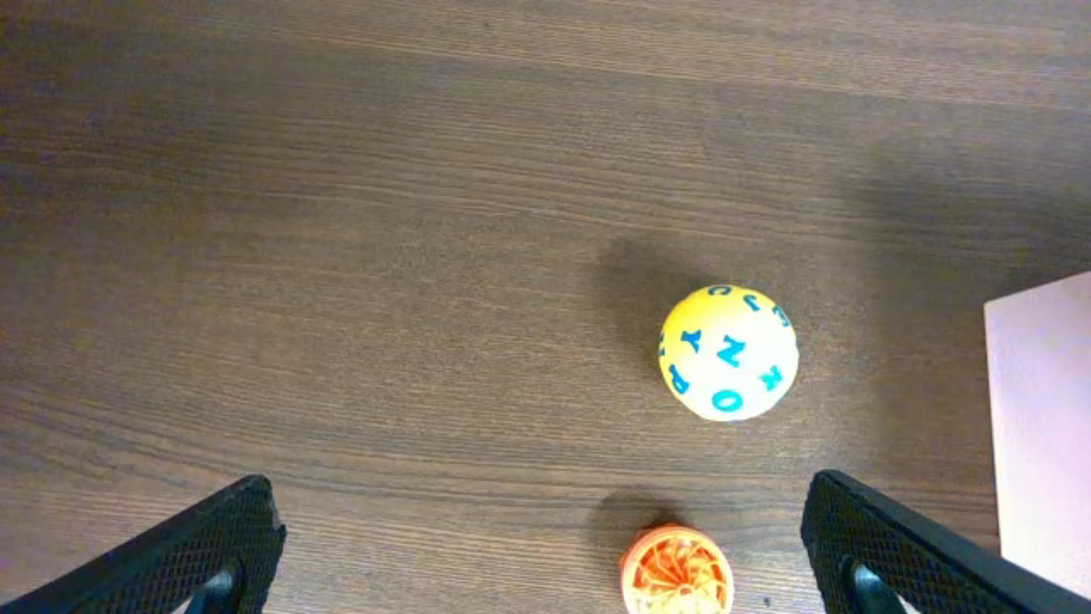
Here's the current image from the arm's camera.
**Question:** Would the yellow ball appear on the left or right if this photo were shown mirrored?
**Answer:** left

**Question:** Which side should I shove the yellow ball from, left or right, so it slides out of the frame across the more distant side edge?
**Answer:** right

